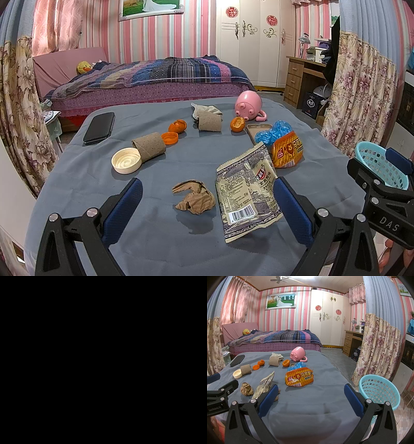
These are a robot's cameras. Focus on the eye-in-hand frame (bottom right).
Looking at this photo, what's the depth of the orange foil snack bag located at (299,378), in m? 0.273m
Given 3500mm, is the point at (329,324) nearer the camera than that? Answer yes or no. yes
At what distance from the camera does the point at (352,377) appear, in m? 0.995m
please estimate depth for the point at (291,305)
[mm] 2580mm
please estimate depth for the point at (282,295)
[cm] 230.8cm
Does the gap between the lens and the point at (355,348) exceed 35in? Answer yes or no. yes
